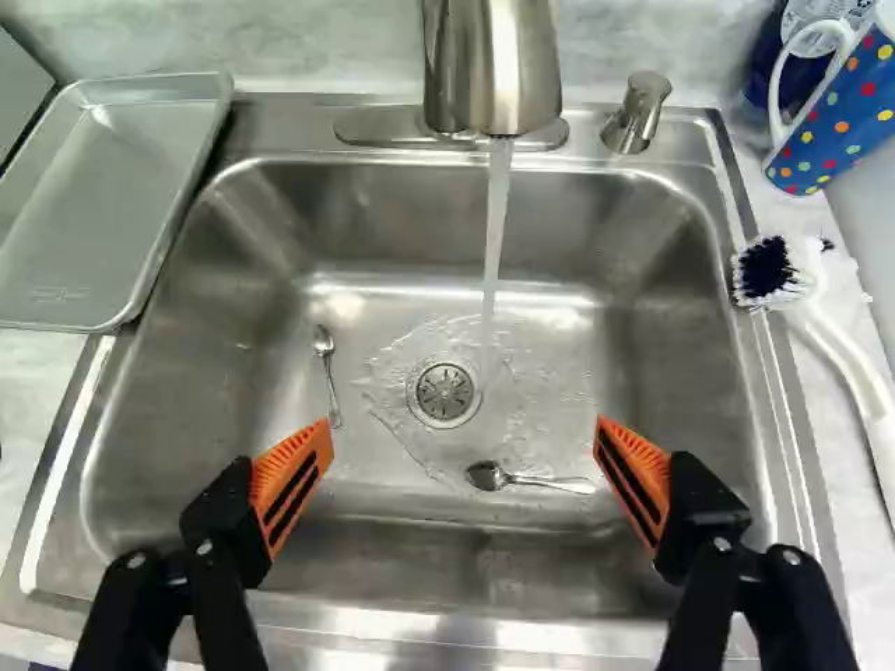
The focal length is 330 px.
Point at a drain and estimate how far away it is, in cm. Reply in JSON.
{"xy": [442, 399], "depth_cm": 46.9}
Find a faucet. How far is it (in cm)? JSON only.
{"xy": [492, 63], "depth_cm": 13.0}
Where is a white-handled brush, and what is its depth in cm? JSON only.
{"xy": [778, 271], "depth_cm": 23.6}
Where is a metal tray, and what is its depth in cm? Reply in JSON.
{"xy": [98, 188], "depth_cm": 32.9}
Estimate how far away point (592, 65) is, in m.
0.35
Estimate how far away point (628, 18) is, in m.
0.31
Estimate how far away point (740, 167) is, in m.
0.32
